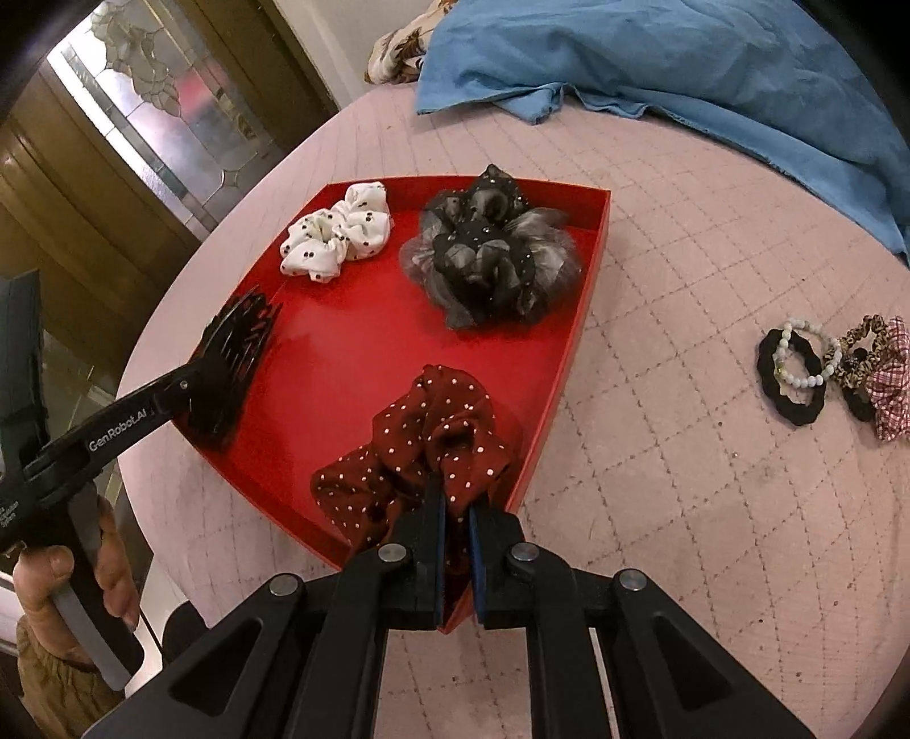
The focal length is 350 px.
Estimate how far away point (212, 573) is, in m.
0.168
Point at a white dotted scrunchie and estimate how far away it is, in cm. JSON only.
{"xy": [335, 239], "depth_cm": 22.2}
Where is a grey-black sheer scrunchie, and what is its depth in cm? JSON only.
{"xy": [488, 254], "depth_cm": 15.1}
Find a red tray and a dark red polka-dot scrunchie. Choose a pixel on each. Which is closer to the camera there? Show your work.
Red tray: pixel (342, 364), depth ≈ 20.2 cm
Dark red polka-dot scrunchie: pixel (433, 431), depth ≈ 12.1 cm
Depths: 12.1 < 20.2
Closer: dark red polka-dot scrunchie
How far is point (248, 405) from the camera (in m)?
0.210
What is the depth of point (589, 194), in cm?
17.3
